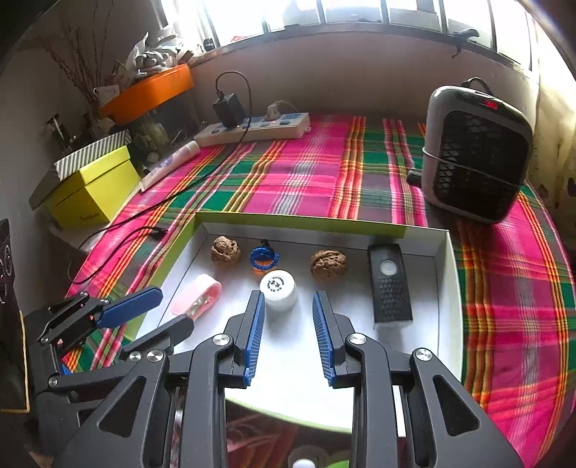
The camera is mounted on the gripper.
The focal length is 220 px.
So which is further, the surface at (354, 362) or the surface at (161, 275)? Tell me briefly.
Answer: My answer is the surface at (161, 275).
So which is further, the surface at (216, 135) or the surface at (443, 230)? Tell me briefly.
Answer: My answer is the surface at (216, 135).
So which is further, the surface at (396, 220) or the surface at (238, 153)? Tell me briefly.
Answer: My answer is the surface at (238, 153).
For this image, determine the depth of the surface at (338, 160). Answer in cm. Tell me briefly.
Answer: 29.1 cm.
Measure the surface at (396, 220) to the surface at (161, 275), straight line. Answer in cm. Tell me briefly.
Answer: I get 23.3 cm.
